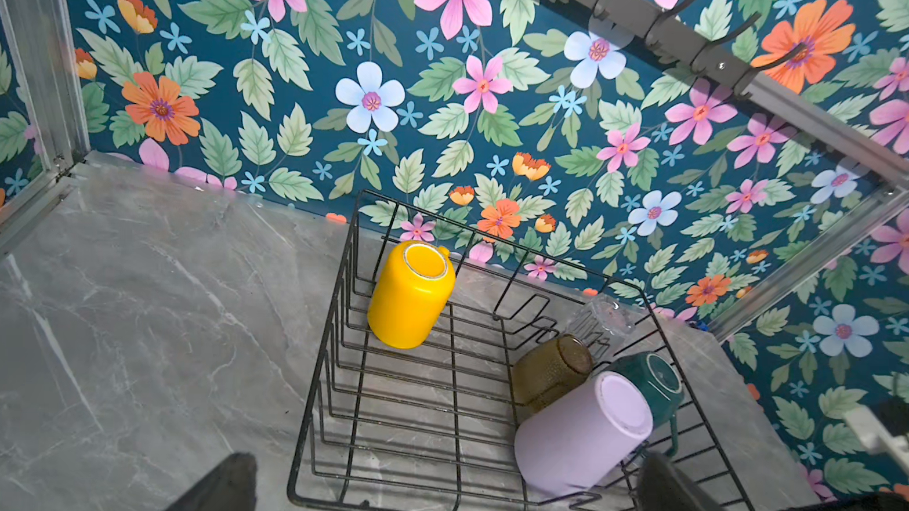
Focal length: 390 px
Which way would a fan aimed from the lilac tumbler at the yellow mug at (x=414, y=286) push the air, right or left as seen by the camera?
Answer: left
After rotating the image 360 degrees, does the yellow mug at (x=414, y=286) appear to the left of the lilac tumbler?
Answer: yes
Is the dark green mug at (x=646, y=369)'s pixel x-coordinate greater than half the image width?
Answer: yes
